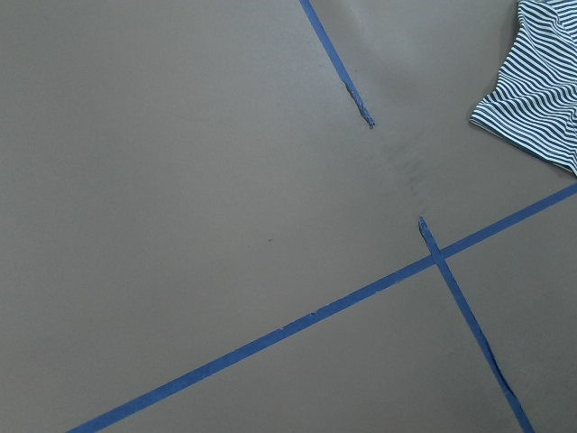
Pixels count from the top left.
Input: which is deeper the spot at [118, 222] or the spot at [546, 94]
Output: spot at [546, 94]
Input: So how far away from us is the spot at [543, 235] in this picture (centimetres)? Number only.
Output: 43.2
Input: I want to know how far the spot at [328, 66] is from the camera. I need it in centimetres. Number only.
Output: 44.1
Input: How far is it from the spot at [543, 235] over to the spot at [546, 94] (centimetres)? Number only.
Output: 16.4
